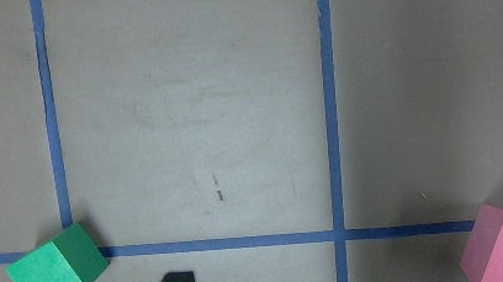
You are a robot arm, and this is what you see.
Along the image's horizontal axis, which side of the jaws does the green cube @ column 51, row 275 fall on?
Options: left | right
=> left
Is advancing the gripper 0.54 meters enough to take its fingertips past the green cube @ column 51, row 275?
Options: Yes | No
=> Yes
